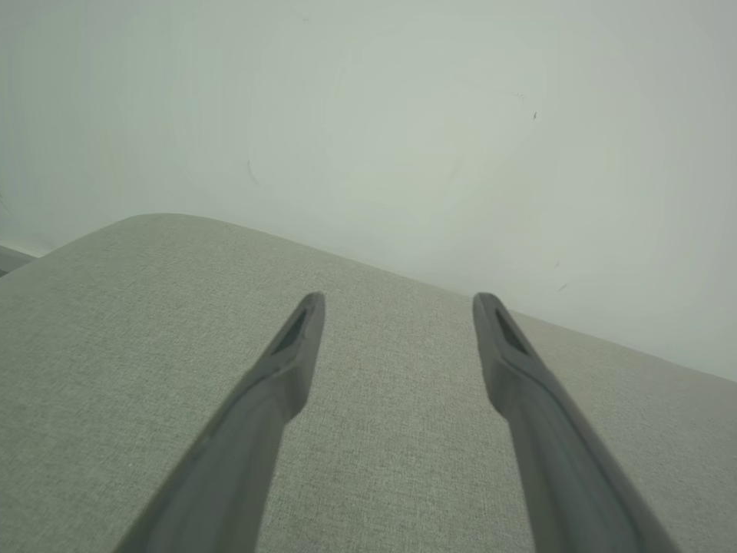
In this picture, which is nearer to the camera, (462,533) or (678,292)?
(462,533)

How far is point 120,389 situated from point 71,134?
1.935 feet

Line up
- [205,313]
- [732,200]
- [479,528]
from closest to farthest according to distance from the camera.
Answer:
[479,528], [205,313], [732,200]

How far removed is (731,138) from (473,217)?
40.3cm

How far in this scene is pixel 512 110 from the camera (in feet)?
1.73

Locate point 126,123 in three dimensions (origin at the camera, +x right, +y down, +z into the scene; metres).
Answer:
(-0.388, -0.245, 0.602)

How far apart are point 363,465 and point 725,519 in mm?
292

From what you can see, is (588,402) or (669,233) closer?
(588,402)

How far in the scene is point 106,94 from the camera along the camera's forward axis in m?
0.58

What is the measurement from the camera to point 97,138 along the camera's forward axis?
2.025 feet

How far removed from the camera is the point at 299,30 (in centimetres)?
51.5

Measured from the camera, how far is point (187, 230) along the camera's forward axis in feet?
1.45

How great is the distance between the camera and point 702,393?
43.2cm

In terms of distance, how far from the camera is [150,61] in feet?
1.82

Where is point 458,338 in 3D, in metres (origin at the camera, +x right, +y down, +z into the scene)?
(0.091, 0.063, 0.376)

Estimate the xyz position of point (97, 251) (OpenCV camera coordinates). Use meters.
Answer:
(-0.264, -0.024, 0.371)

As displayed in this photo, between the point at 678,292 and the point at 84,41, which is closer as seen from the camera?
the point at 84,41

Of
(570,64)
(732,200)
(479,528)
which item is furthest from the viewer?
(732,200)

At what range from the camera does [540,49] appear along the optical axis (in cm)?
48.7

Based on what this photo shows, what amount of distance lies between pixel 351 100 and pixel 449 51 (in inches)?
6.12

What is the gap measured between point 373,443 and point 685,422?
342 millimetres

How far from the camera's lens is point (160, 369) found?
0.849 ft

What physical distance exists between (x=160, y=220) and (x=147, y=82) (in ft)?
0.86
